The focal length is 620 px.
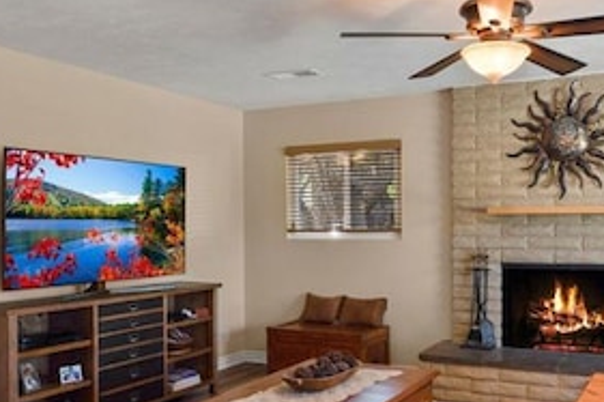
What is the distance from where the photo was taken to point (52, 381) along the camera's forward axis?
405 centimetres

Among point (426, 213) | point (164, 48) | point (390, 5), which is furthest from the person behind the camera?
point (426, 213)

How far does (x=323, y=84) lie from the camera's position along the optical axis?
5045mm

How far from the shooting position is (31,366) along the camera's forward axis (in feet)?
13.2

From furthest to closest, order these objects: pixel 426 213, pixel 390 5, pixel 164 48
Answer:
pixel 426 213 > pixel 164 48 > pixel 390 5

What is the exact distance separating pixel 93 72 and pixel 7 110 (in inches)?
29.1

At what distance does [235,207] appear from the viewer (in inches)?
241

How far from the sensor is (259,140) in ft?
20.1

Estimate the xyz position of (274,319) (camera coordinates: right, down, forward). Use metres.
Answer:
(-0.24, 1.14, 5.99)

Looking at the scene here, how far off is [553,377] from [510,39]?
2.45 m

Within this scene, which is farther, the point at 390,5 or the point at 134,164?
the point at 134,164

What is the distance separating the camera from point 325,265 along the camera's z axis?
18.7ft

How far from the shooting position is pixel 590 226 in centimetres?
448

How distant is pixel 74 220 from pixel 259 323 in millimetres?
2316

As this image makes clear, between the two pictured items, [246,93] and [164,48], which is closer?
[164,48]

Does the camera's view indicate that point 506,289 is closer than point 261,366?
Yes

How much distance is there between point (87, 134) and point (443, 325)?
3144mm

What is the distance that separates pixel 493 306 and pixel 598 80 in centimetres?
189

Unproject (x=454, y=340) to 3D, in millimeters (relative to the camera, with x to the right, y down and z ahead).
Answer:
(1260, 1147, 4939)

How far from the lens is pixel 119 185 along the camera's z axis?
464cm

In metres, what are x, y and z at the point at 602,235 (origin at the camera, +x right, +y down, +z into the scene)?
(2.25, 0.26, 4.43)

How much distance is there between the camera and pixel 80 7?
341 cm

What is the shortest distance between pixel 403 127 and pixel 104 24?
2.60 m
